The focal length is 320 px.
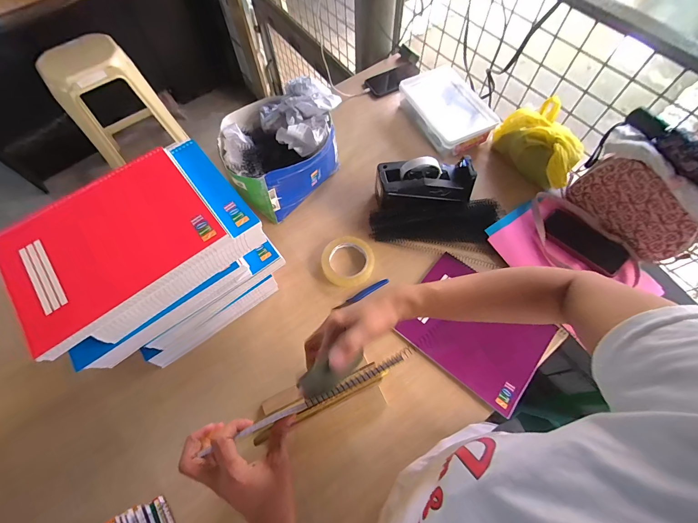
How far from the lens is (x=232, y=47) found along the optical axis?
2.23 metres

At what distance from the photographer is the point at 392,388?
0.56m

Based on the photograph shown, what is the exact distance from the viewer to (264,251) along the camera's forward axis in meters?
0.55

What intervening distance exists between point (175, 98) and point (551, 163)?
256.9 cm

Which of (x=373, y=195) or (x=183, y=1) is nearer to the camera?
(x=373, y=195)

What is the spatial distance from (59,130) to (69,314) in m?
2.20

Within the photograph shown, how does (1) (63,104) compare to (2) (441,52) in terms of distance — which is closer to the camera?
(2) (441,52)

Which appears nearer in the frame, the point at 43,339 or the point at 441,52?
the point at 43,339

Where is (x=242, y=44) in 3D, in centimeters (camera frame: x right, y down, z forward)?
(-63.5, -129.8, 190.4)

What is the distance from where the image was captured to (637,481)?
0.17m

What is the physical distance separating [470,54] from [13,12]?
201.6 centimetres

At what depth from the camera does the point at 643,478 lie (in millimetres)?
173

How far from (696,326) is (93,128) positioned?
2.22 meters

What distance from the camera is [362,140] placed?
2.715 ft

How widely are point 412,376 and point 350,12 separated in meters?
1.09

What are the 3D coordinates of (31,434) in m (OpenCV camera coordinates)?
(-0.553, 0.302, 0.554)

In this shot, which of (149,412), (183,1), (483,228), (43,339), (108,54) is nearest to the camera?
(43,339)

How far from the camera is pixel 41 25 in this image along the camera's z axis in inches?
62.27

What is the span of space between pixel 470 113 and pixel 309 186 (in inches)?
18.05

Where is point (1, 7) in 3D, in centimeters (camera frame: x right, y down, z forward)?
(-150.3, -110.2, 138.0)

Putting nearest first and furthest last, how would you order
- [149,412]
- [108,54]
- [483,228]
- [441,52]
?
[149,412], [483,228], [441,52], [108,54]

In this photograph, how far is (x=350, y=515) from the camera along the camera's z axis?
1.595 feet

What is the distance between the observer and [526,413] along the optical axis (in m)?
1.18
